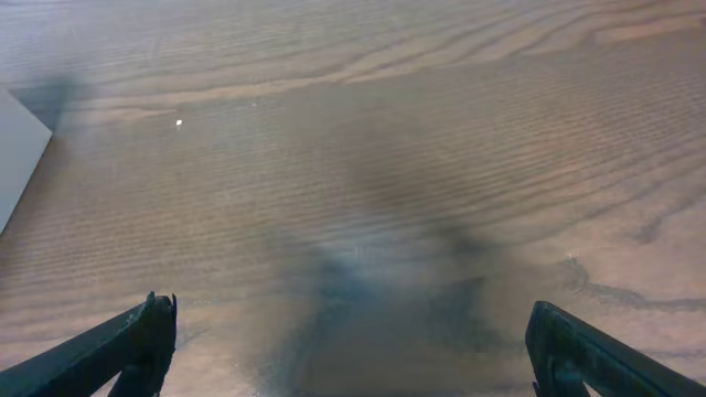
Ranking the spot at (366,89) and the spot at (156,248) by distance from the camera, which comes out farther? the spot at (366,89)
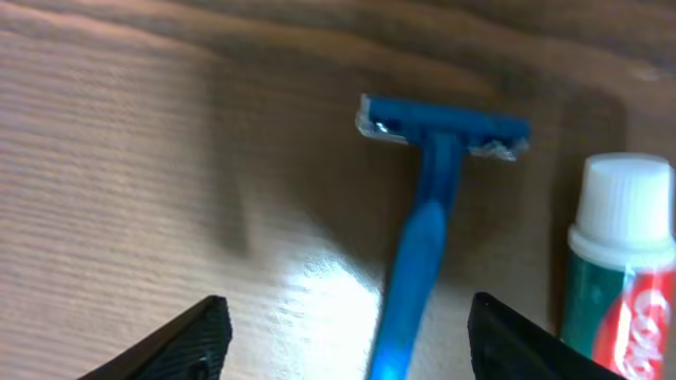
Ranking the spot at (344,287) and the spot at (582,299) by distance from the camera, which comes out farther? the spot at (344,287)
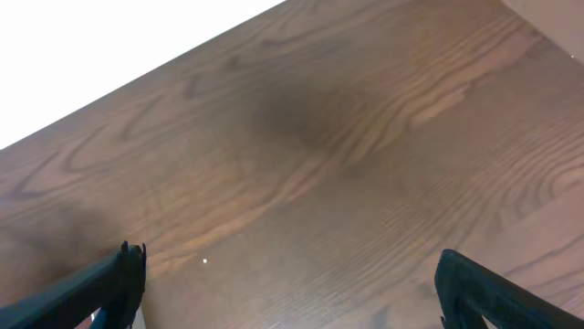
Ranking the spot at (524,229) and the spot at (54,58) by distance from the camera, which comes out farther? the spot at (54,58)
